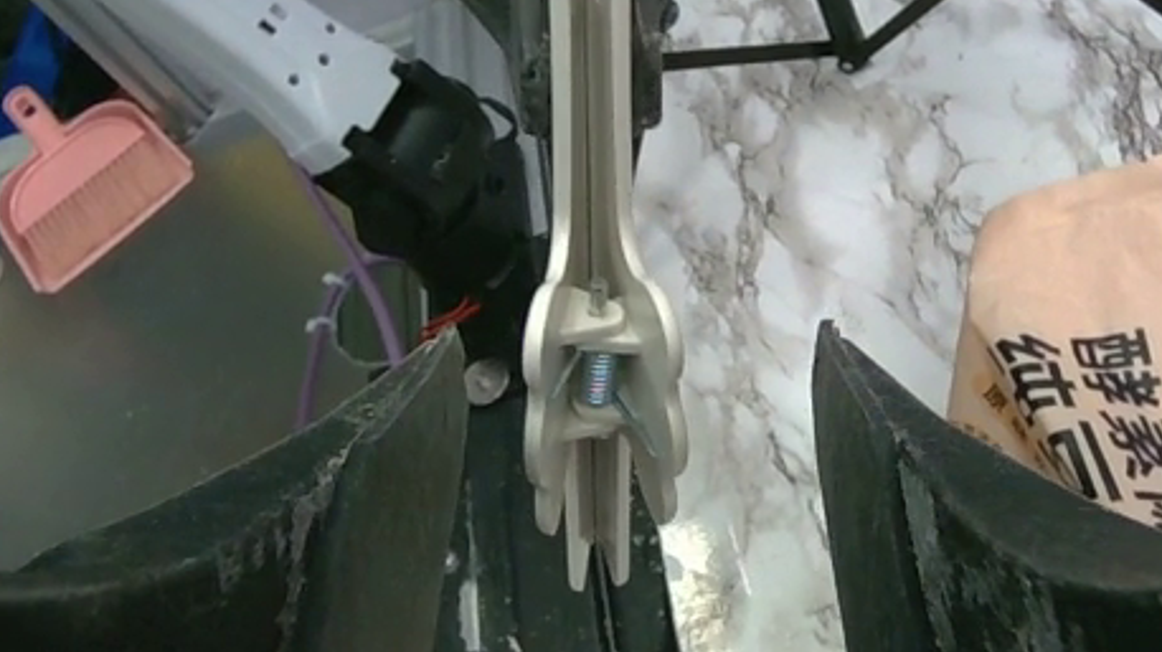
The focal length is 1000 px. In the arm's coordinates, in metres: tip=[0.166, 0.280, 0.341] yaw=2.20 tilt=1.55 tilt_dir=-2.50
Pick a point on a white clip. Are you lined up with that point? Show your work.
White clip: at (617, 346)
Where the gripper would land if lowered straight down: (638, 362)
Error right in the image ≈ 0.000 m
Error up in the image ≈ -0.002 m
Image right, in the arm's axes = (cos(yaw), sin(yaw)) = (cos(2.20), sin(2.20)) = (-0.589, 0.808)
Image up, in the arm's axes = (-sin(yaw), cos(yaw)) = (-0.808, -0.589)
Move = error right * image right + error up * image up = 0.000 * (-0.589, 0.808) + (-0.002) * (-0.808, -0.589) = (0.002, 0.001) m
New position = tip + move = (0.166, 0.280) + (0.002, 0.001) = (0.168, 0.281) m
Distance to move = sqrt(0.002^2 + 0.001^2) = 0.002 m
Lined up (within 0.02 m)? 0.002 < 0.02, so yes
